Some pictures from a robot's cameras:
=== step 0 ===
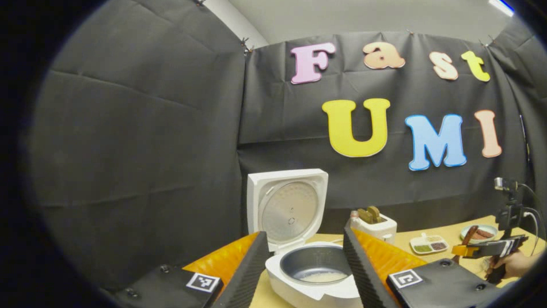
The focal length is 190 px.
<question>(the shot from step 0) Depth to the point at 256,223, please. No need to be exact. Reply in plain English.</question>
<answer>It's about 17in away.</answer>
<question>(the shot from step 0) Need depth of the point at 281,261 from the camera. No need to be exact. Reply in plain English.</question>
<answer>Roughly 17in from the viewpoint.</answer>
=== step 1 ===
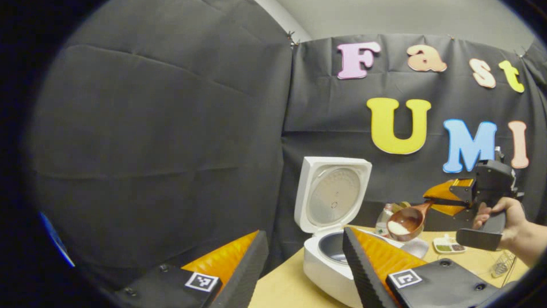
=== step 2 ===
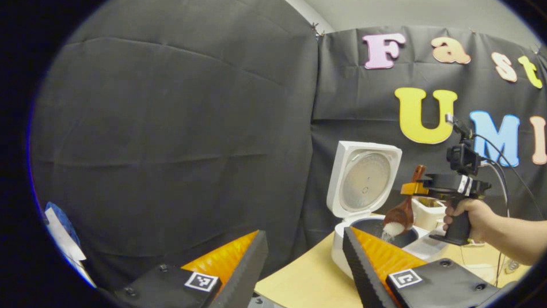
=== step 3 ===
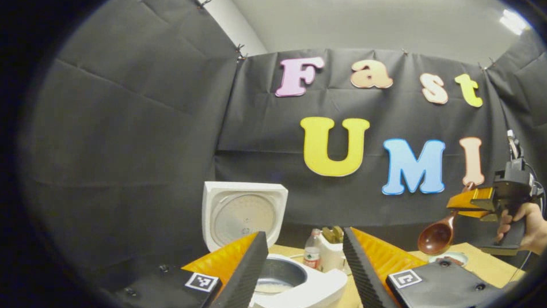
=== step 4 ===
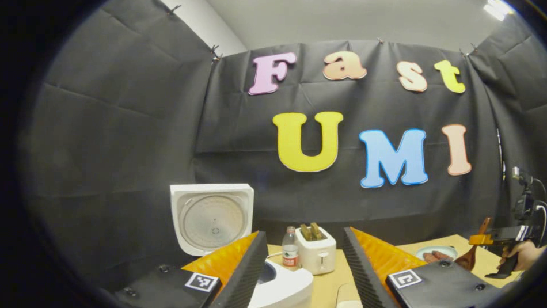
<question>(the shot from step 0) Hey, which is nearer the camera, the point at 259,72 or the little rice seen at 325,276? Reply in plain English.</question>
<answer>The little rice seen at 325,276, by the look of it.</answer>
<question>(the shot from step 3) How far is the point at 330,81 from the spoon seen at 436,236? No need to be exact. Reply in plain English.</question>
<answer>About 41in.</answer>
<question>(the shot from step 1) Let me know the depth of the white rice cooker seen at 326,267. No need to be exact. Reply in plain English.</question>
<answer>It's about 15in away.</answer>
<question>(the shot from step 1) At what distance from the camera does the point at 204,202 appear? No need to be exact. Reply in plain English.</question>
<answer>Around 28in.</answer>
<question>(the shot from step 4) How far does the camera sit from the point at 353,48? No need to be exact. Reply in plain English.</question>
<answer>37in or so.</answer>
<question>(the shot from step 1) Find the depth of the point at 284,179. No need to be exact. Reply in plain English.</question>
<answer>45in.</answer>
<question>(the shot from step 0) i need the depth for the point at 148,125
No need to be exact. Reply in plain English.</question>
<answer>The depth is 23in.</answer>
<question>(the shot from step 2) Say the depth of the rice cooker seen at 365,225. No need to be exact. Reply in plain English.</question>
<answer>The camera is 21in from the rice cooker seen at 365,225.</answer>
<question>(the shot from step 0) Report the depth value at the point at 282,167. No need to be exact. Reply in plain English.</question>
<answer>The camera is 39in from the point at 282,167.</answer>
